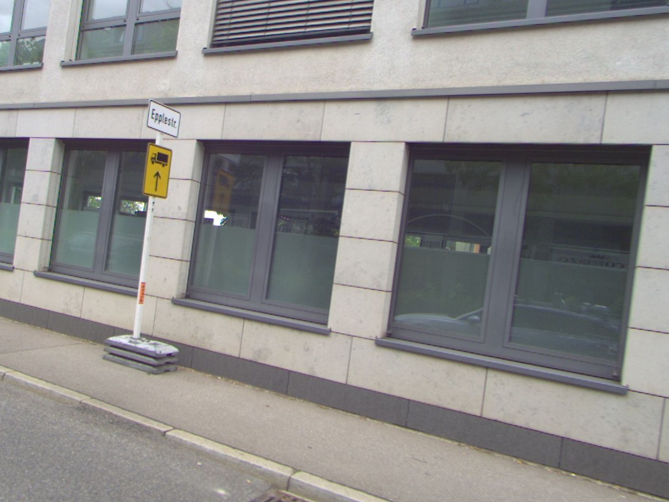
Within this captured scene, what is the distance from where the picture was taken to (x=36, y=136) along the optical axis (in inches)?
320

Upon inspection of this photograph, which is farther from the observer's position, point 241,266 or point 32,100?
point 32,100

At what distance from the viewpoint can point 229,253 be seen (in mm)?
6890

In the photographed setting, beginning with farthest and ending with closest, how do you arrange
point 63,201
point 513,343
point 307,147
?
1. point 63,201
2. point 307,147
3. point 513,343

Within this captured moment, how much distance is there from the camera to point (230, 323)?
21.5 feet

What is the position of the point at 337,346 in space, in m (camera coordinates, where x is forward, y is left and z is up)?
(5.99, -0.02, -0.98)

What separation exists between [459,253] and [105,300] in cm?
466

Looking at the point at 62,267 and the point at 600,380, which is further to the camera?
the point at 62,267

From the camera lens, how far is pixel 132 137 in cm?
739

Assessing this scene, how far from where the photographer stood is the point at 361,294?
595 cm

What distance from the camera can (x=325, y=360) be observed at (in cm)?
604

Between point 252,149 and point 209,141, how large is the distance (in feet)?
2.13

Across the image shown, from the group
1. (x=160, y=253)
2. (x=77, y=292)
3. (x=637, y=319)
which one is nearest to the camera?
(x=637, y=319)

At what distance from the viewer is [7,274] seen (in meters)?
8.16

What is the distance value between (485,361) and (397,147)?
2.22m

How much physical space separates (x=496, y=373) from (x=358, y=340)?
135cm

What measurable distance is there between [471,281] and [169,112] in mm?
3936

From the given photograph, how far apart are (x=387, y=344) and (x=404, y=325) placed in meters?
0.32

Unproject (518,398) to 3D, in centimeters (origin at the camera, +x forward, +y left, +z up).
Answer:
(530, -165, -129)

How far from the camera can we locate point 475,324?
18.8 ft

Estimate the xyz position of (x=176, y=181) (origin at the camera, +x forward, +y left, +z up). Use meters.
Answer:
(6.96, 2.03, 0.86)

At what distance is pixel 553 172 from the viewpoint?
7.42 metres

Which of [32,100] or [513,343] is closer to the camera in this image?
[513,343]
